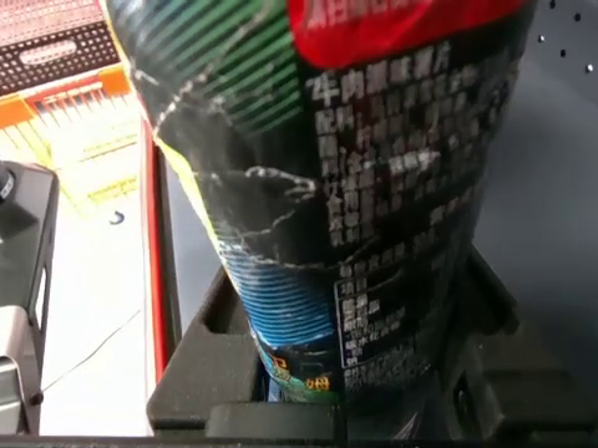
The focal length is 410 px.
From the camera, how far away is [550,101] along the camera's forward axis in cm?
30.2

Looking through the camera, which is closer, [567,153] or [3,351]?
[567,153]

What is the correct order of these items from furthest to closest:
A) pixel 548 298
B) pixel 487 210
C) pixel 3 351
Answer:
pixel 3 351 > pixel 487 210 > pixel 548 298

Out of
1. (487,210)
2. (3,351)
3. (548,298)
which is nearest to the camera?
(548,298)

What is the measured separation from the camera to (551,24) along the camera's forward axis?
0.967 ft

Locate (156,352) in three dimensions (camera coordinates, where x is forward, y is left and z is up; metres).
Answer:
(0.193, 0.066, -0.060)

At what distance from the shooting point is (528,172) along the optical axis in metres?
0.263

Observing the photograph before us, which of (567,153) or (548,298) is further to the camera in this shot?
(567,153)

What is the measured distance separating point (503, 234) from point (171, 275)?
7.45 inches

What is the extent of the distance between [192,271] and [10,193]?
1.111 ft

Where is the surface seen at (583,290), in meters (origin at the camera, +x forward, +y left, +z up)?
(0.202, -0.147, -0.034)

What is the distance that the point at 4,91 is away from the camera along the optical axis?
1.963 feet

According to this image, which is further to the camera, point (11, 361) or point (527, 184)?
point (11, 361)

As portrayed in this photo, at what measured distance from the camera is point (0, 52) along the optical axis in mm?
573

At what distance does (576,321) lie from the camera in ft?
0.628

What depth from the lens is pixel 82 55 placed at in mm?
606

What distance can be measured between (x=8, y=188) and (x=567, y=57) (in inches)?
21.09

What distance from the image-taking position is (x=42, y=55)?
1.936 ft

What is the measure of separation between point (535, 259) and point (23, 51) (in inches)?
26.76

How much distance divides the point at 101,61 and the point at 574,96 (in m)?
0.614

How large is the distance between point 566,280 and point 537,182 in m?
0.076

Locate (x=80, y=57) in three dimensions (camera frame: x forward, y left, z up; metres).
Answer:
(0.606, 0.319, 0.243)

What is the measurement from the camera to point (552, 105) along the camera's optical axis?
0.300 meters
